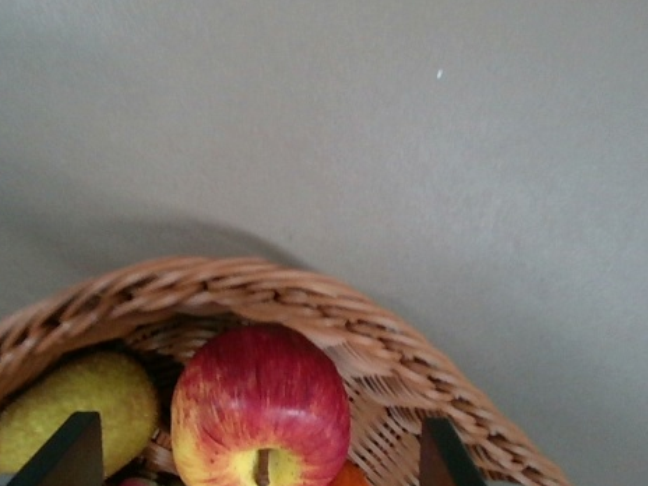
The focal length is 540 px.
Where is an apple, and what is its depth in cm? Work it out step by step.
Position in the image: (259, 404)
Opposite edges: (172, 419), (349, 419)
Span in pixels = 349 - 172 = 177 px
Actual span ≈ 6.5 cm
Distance = focal length · actual span / span in pixels = 540 · 6.5 / 177 = 19.8 cm
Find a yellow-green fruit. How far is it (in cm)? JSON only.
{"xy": [106, 383], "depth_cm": 20.4}
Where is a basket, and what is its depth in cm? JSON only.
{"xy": [162, 306], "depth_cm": 19.2}
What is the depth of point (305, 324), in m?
0.211
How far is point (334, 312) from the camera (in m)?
0.203
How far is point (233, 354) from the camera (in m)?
0.202
